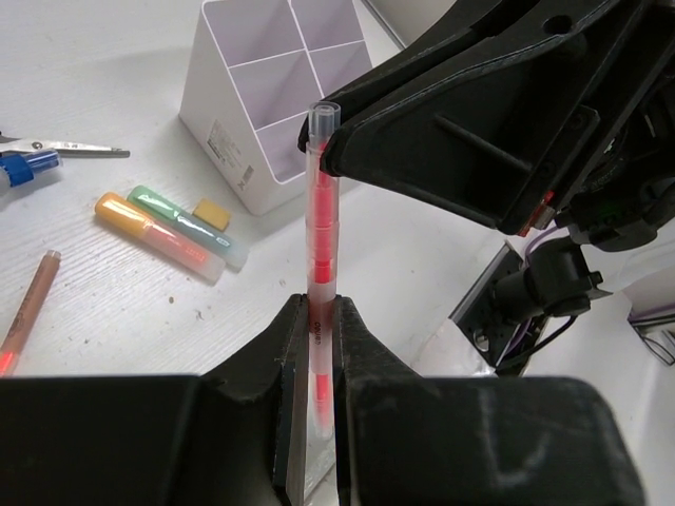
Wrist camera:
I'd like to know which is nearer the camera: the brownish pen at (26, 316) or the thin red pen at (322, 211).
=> The thin red pen.
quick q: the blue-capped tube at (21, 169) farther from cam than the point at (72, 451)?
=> Yes.
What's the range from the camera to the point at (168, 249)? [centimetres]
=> 36.3 cm.
